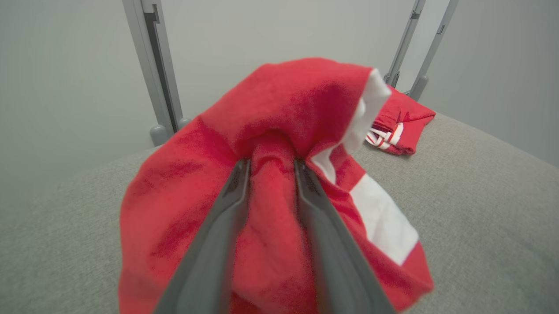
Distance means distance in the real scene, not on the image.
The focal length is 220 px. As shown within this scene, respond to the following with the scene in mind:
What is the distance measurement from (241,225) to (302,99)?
2.33 inches

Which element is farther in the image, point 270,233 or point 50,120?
point 50,120

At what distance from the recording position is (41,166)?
16.86 inches

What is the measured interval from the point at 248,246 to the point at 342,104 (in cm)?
7.1

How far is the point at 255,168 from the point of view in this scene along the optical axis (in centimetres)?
10.6

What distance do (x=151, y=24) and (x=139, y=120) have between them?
0.214m

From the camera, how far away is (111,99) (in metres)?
0.443

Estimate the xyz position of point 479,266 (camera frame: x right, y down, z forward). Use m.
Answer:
(0.174, 0.096, 0.181)

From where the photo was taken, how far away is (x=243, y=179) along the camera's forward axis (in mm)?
98

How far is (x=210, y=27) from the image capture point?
0.480 meters

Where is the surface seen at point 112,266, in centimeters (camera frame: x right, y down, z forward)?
(-12.3, 8.1, 15.5)

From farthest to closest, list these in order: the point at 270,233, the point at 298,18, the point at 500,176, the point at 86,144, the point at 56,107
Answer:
the point at 298,18 → the point at 86,144 → the point at 56,107 → the point at 500,176 → the point at 270,233

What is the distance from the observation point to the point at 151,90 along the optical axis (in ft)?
1.586

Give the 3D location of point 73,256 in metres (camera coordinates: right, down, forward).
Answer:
(-0.158, 0.077, 0.158)

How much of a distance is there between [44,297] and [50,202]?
0.339 ft

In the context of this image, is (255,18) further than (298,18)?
No

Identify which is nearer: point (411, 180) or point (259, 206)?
point (259, 206)

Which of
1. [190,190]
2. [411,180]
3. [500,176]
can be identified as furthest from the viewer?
[500,176]

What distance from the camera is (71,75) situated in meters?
0.380

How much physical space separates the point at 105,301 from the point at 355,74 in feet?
0.661

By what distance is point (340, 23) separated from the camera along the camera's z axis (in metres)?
0.690

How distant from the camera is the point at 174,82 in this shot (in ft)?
1.658

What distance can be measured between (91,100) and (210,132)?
1.557ft
